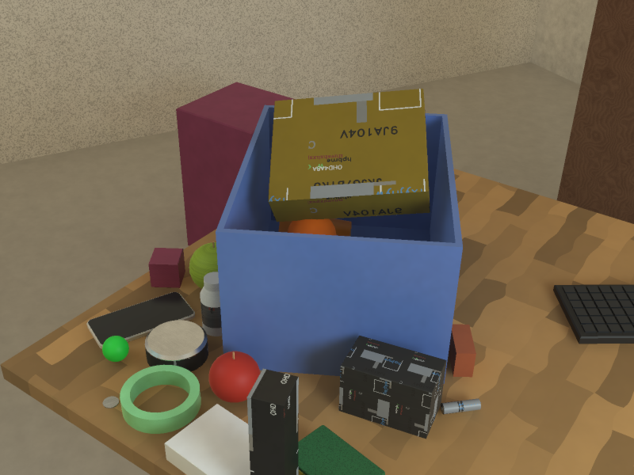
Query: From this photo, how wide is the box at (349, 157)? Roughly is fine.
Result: Roughly 9 inches.
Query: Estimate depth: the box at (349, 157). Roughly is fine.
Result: Roughly 43 inches.
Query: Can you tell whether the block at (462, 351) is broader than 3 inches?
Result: No.
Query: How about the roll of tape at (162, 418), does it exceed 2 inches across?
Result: Yes.
